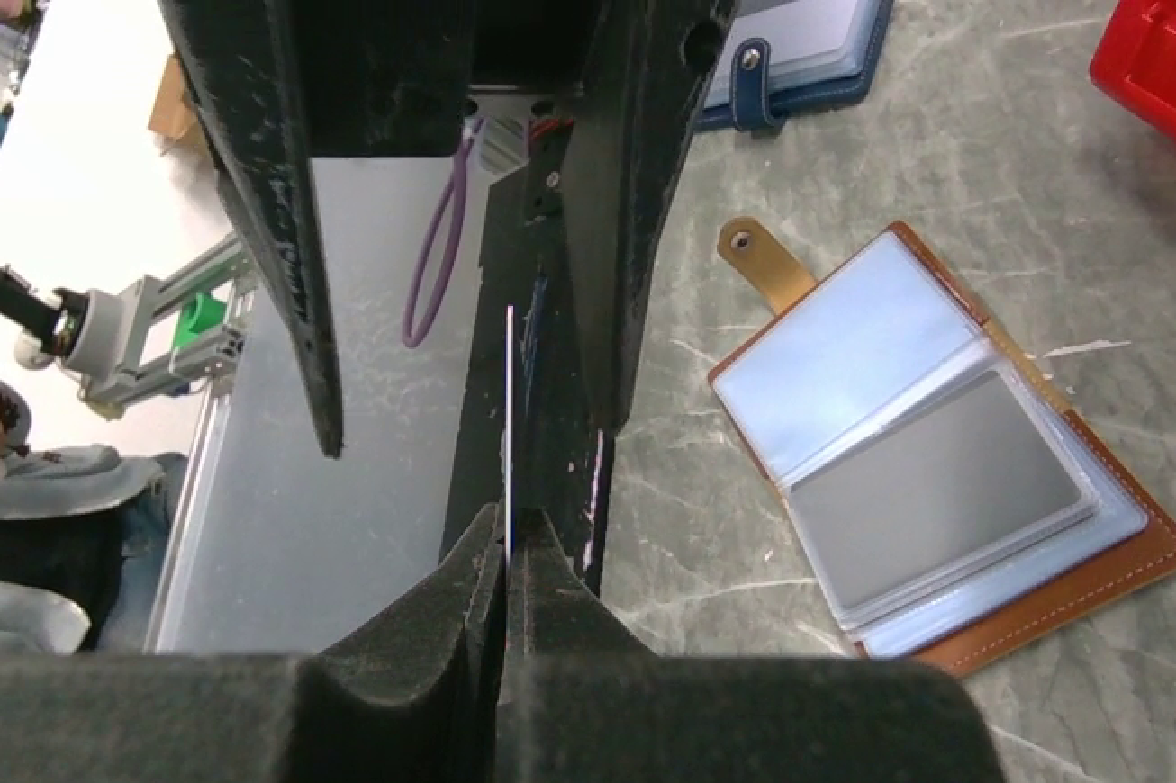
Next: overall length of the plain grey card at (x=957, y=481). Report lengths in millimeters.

87 millimeters

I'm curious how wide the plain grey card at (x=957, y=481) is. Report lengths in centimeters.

5.2 centimeters

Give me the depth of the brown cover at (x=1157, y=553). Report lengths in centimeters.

22.9 centimeters

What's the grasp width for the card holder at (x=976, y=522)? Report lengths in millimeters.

101 millimeters

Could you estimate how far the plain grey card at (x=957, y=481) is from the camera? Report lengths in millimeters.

268 millimeters

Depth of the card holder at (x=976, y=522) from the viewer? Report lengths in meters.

0.261 meters

